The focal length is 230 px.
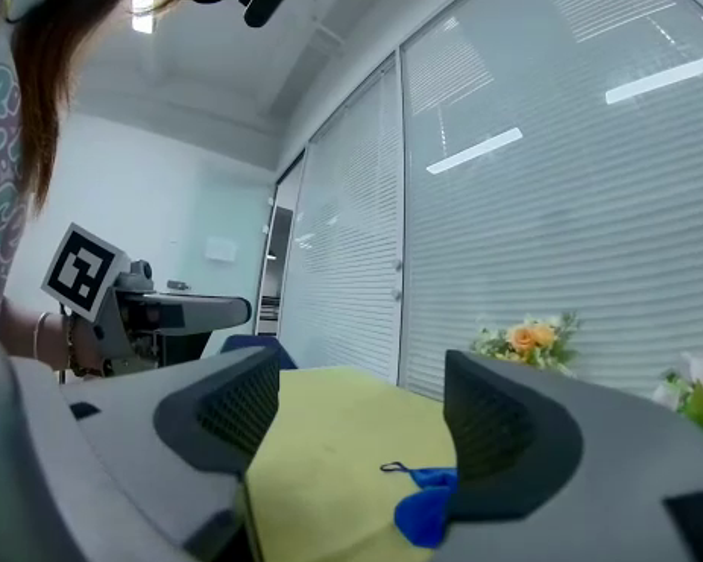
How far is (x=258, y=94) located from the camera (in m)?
2.147

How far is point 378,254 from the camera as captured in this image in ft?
2.710

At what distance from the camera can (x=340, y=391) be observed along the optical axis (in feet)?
1.979

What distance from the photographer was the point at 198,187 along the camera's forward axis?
2006 millimetres

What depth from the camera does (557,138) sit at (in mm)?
334

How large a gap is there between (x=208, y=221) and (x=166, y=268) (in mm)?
627

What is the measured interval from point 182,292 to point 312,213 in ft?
5.081

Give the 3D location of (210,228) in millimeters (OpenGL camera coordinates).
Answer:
(-1451, 489, -2089)

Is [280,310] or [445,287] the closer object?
[445,287]

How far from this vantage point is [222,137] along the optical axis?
2.115m

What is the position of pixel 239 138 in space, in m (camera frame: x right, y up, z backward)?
(-1.369, 1.632, -2.224)

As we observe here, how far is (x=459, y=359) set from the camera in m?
0.083

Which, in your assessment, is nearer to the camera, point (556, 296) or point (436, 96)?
point (556, 296)

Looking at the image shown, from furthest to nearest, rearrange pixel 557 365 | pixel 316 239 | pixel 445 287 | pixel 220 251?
1. pixel 220 251
2. pixel 316 239
3. pixel 445 287
4. pixel 557 365

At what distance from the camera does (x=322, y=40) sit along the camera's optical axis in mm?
1388

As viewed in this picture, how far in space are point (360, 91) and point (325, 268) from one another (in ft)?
3.745

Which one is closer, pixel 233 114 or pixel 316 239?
pixel 316 239

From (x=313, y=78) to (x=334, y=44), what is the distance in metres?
0.634

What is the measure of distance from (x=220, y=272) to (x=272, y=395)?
2.432m

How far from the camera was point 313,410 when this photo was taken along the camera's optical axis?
47.6cm

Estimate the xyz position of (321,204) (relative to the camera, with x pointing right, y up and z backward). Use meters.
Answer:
(-0.189, 0.463, -1.329)

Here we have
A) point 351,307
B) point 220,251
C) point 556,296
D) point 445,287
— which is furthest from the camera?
point 220,251

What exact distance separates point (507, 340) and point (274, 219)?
2522 mm
